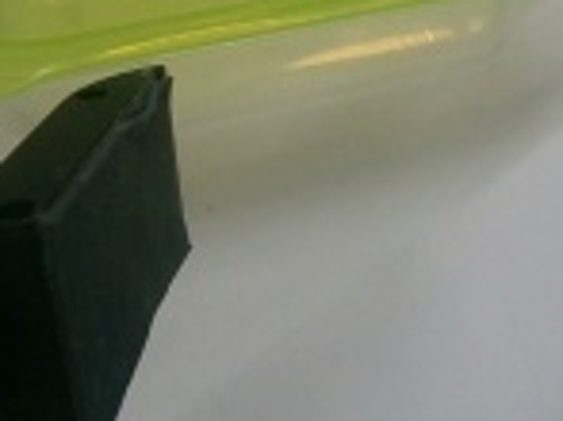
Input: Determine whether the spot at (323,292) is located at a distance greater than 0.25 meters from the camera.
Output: nope
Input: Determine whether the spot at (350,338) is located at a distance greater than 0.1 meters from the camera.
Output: yep
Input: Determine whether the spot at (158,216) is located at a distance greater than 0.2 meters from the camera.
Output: nope
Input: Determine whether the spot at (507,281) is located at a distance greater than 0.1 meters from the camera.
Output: yep
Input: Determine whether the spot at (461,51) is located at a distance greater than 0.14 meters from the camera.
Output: yep
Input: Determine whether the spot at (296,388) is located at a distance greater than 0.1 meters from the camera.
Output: yep
